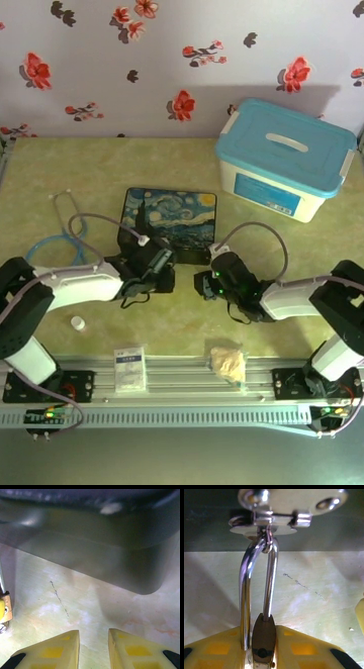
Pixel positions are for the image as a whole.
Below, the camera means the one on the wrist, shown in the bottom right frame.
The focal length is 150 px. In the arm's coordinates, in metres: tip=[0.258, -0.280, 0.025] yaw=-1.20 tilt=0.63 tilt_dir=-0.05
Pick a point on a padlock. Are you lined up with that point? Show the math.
Padlock: pixel (263, 638)
Spot straight below the gripper: (259, 624)
Error right in the image ≈ -0.003 m
Error up in the image ≈ -0.002 m
Image right, in the arm's axes = (cos(yaw), sin(yaw)) = (cos(-1.20), sin(-1.20)) = (0.362, -0.932)
Image up, in the arm's axes = (-sin(yaw), cos(yaw)) = (0.932, 0.362)
Move = error right · image right + error up · image up = -0.003 · (0.362, -0.932) + (-0.002) · (0.932, 0.362) = (-0.003, 0.002) m
Target = tip + move = (0.258, -0.280) + (-0.003, 0.002) = (0.255, -0.278) m
Distance to move = √((-0.003)² + 0.002²) = 0.004 m
Lined up (within 0.02 m)? 0.004 < 0.02, so yes
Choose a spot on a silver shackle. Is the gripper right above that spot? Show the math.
Silver shackle: pixel (245, 588)
Spot straight below the gripper: (259, 624)
Error right in the image ≈ -0.017 m
Error up in the image ≈ 0.024 m
Image right, in the arm's axes = (cos(yaw), sin(yaw)) = (cos(-1.20), sin(-1.20)) = (0.362, -0.932)
Image up, in the arm's axes = (-sin(yaw), cos(yaw)) = (0.932, 0.362)
Move = error right · image right + error up · image up = -0.017 · (0.362, -0.932) + 0.024 · (0.932, 0.362) = (0.016, 0.025) m
Target = tip + move = (0.258, -0.280) + (0.016, 0.025) = (0.274, -0.255) m
Distance to move = √(0.016² + 0.025²) = 0.030 m
Lined up (within 0.02 m)? 0.030 ≥ 0.02, so no
